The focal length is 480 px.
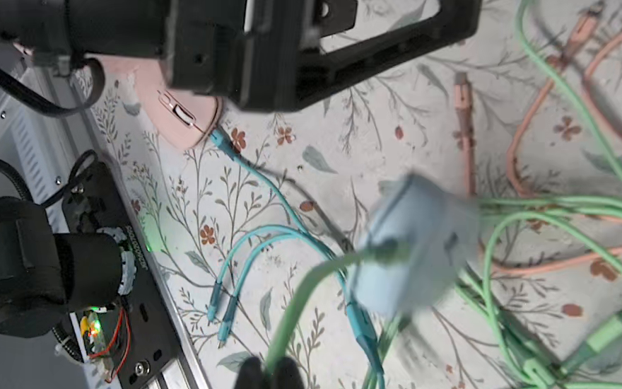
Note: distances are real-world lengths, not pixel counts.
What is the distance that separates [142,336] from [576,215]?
341mm

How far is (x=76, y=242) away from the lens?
39.9 cm

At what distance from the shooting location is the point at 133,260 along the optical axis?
0.435m

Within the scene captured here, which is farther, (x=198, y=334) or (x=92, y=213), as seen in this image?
(x=92, y=213)

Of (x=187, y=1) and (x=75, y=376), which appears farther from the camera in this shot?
(x=75, y=376)

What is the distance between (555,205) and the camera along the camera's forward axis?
0.279m

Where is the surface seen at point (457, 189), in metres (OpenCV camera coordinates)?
(0.090, -0.005, 0.306)

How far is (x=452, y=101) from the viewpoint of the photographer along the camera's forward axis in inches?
12.18

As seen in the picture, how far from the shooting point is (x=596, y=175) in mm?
272

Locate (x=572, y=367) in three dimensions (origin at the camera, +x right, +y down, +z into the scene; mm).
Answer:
(135, 81, 274)

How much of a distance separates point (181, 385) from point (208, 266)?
93mm

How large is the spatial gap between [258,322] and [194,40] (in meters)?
0.275

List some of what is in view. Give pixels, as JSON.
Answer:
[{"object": "green cable", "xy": [294, 303]}]

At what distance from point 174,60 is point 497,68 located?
0.228m

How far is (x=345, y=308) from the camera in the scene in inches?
13.42

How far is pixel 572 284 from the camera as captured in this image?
27.7 centimetres

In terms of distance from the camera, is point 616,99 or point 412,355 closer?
point 616,99

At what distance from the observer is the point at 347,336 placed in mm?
340
